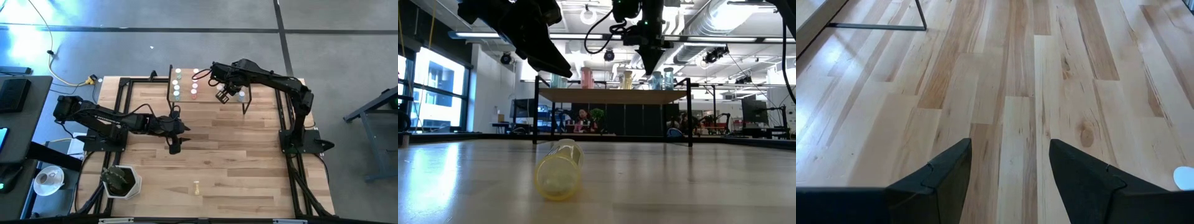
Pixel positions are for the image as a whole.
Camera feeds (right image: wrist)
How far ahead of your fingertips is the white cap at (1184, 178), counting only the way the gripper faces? Looks like 0.094m.
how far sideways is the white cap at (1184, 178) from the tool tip Roughly 0.205m to the right.
